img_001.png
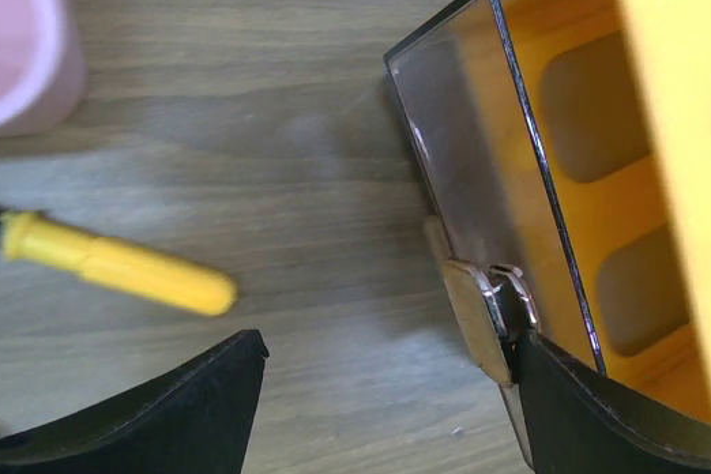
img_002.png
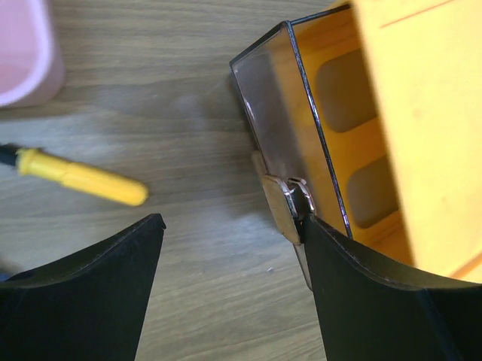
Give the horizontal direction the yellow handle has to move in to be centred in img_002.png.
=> right
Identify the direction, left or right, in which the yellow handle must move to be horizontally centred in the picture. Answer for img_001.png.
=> right
